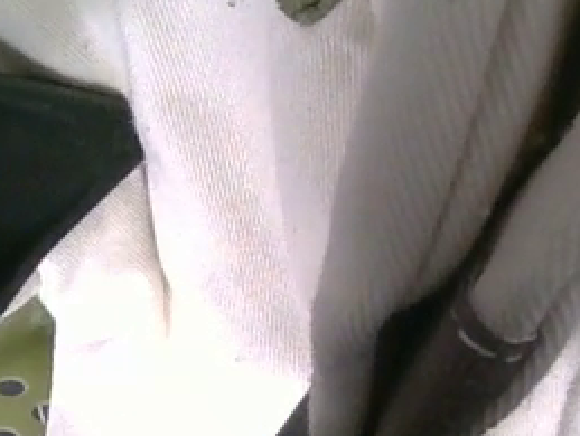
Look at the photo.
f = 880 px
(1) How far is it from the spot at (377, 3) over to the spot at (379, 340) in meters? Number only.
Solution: 0.043
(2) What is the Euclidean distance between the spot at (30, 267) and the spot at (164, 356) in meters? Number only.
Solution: 0.040
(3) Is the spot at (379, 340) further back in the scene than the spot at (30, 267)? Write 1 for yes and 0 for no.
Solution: 0
